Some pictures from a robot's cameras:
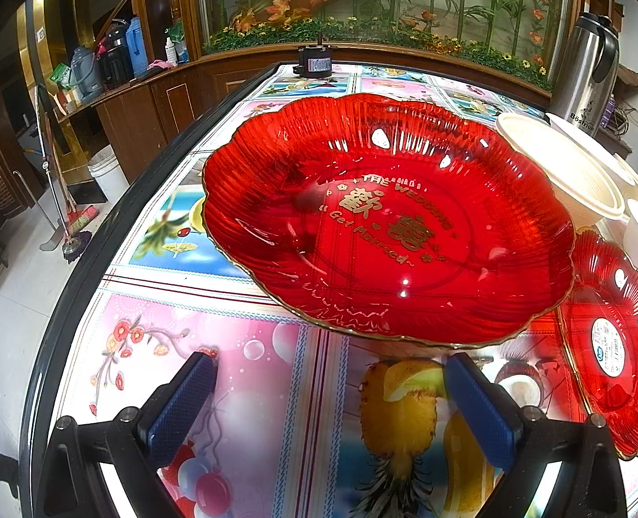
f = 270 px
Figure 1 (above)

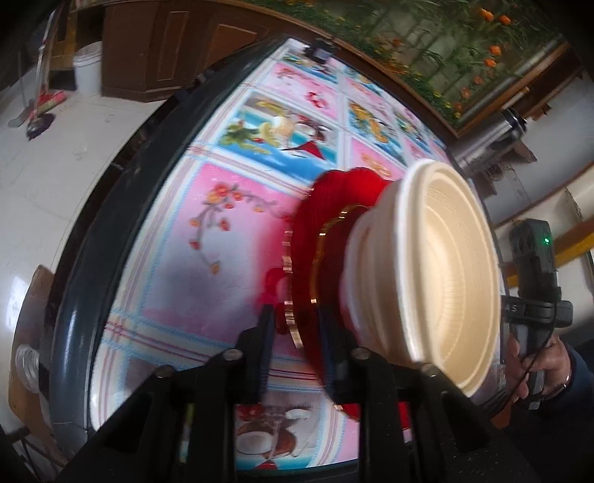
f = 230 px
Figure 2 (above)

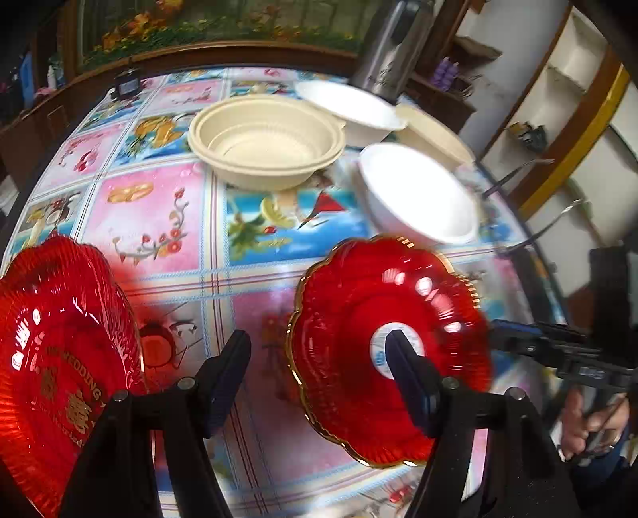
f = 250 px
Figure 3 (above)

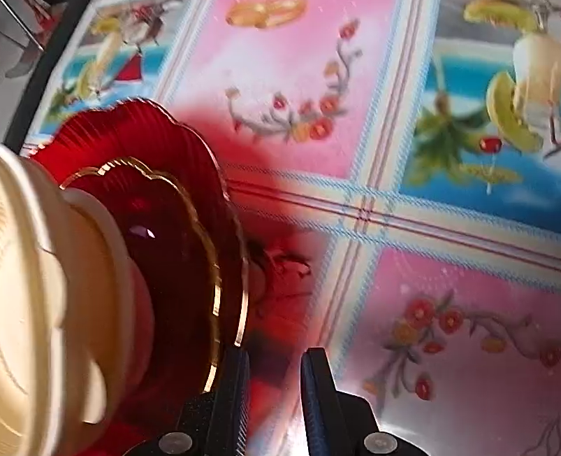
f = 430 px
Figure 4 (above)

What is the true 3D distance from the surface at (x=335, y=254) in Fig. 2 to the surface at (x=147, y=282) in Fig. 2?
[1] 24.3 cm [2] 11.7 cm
2
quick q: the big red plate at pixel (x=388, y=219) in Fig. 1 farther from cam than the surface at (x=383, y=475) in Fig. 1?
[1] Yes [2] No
1
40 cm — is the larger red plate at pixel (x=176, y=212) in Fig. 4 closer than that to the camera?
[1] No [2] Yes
2
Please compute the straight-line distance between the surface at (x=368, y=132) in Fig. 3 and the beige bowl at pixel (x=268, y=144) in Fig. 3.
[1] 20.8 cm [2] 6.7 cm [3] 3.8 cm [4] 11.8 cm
4
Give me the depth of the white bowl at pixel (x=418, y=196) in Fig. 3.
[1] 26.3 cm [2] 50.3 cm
1
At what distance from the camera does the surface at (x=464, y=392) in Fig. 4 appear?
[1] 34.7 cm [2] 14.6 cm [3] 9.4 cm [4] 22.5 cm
2
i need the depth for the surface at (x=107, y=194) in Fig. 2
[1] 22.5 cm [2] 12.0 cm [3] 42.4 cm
2
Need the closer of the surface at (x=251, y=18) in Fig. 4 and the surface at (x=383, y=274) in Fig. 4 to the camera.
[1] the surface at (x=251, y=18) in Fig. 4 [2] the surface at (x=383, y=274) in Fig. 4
2
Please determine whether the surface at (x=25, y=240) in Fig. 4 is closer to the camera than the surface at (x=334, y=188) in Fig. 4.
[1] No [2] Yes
2
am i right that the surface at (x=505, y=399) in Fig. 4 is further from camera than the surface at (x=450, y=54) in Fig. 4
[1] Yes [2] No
2
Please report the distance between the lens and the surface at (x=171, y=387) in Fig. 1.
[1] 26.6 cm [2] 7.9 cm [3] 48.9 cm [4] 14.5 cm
2
